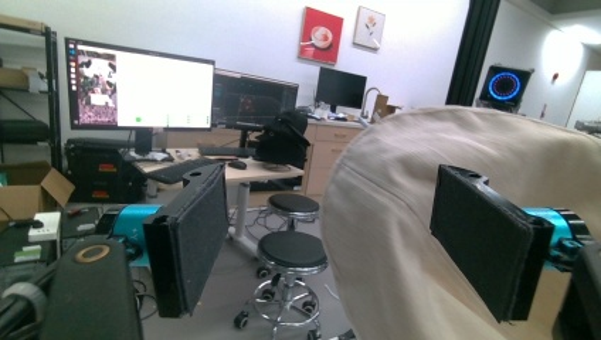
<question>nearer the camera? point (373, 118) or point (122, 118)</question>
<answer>The nearer one is point (122, 118).</answer>
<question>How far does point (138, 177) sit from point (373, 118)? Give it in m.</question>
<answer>They're about 2.40 metres apart.</answer>
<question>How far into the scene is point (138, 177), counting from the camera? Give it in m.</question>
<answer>It's roughly 2.39 metres from the lens.</answer>
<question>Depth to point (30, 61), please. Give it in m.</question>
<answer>Roughly 2.21 metres from the viewpoint.</answer>
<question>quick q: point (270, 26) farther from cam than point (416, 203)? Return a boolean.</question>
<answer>True</answer>
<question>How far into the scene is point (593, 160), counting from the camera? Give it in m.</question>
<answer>That's 0.15 metres.</answer>
